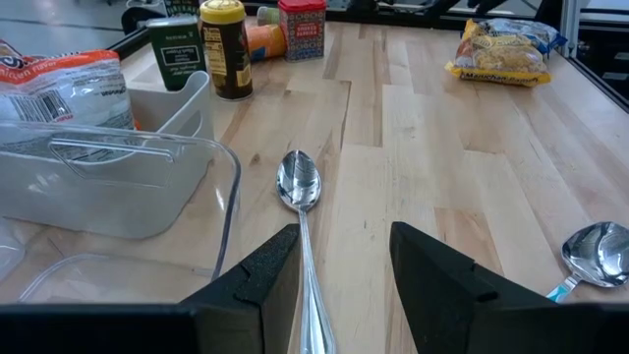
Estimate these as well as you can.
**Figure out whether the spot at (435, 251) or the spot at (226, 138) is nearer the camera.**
the spot at (435, 251)

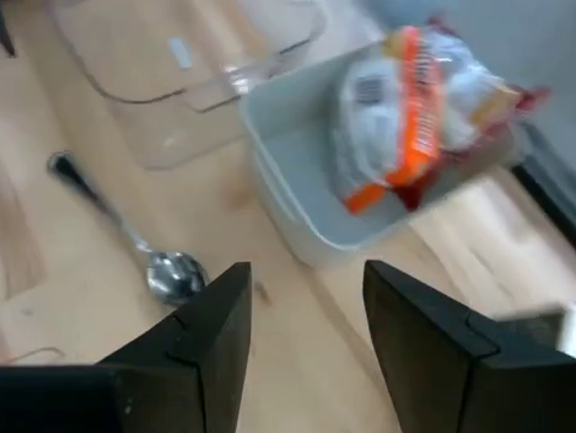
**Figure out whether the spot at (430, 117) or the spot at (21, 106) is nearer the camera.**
the spot at (430, 117)

